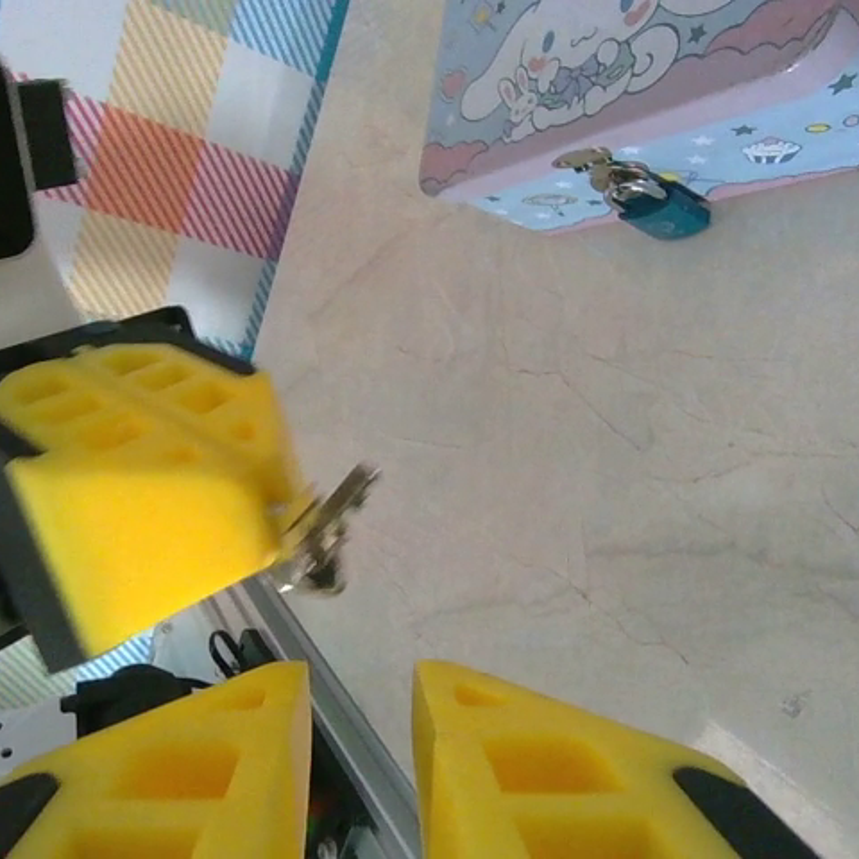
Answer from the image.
**Question:** If the image were flipped vertically, which would be further left, the key at pixel (328, 523) or the dark-blue padlock?
**Answer:** The key

**Question:** Using a depth slice that isolates whichever of the dark-blue padlock and the key at pixel (328, 523) is nearer, would the slice exclude the key at pixel (328, 523)?
**Answer:** No

**Question:** If this photo were flipped top-to-bottom, on which side of centre would the pale-blue tin at pixel (643, 88) be: left or right?
**Answer:** Right

**Question:** Shifting my gaze from the dark-blue padlock to the key at pixel (328, 523) in this shot, do my eyes move right or left?
**Answer:** Left

**Question:** Suppose the key at pixel (328, 523) and the dark-blue padlock traded spots. Would the key at pixel (328, 523) then be farther from the camera than the dark-blue padlock?
**Answer:** Yes

